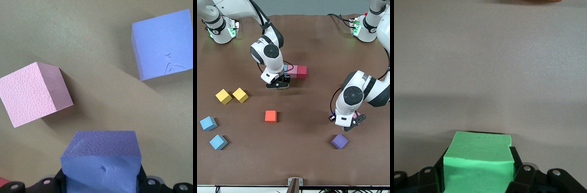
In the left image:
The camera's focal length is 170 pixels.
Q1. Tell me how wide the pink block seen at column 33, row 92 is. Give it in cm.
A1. 8.3

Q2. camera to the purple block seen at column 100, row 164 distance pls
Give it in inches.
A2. 5.0

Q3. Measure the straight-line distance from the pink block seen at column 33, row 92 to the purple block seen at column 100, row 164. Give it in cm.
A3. 12.4

